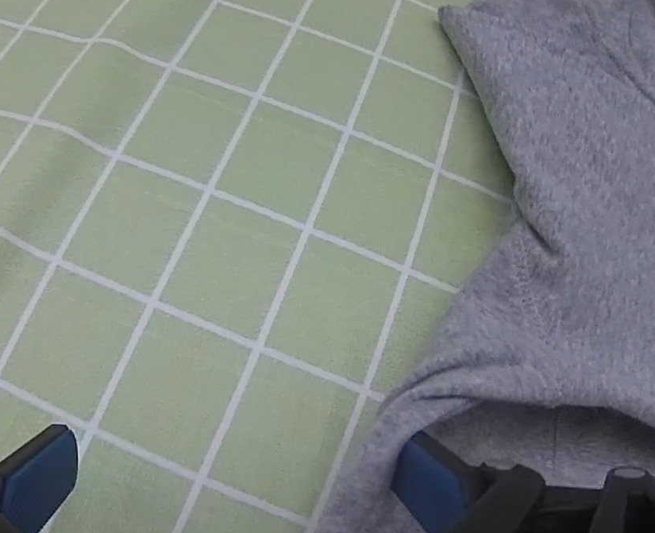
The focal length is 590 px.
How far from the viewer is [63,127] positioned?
0.689ft

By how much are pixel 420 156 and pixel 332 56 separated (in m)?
0.060

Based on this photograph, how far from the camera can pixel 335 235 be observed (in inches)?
8.46

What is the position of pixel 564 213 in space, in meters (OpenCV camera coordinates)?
(0.092, -0.021, 0.216)

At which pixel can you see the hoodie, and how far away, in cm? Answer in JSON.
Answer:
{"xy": [629, 210], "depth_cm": 22.7}

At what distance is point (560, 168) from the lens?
0.734ft

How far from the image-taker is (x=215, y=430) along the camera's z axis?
18.1 cm

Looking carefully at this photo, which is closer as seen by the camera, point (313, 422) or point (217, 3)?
point (313, 422)

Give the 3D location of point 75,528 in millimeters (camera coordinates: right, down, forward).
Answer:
(-77, 83, 160)

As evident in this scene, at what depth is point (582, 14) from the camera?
0.874 ft

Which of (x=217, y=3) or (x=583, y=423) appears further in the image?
(x=217, y=3)

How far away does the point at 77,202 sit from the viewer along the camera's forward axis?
7.88 inches

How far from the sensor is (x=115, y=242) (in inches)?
7.78

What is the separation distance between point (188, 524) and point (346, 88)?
0.179 m

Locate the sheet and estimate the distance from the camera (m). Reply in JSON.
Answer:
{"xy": [114, 131], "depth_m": 0.214}

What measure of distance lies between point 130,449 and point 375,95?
169mm

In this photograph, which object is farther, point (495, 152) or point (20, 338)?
point (495, 152)

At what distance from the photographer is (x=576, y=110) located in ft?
0.782

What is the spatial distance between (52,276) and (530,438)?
17.6 centimetres
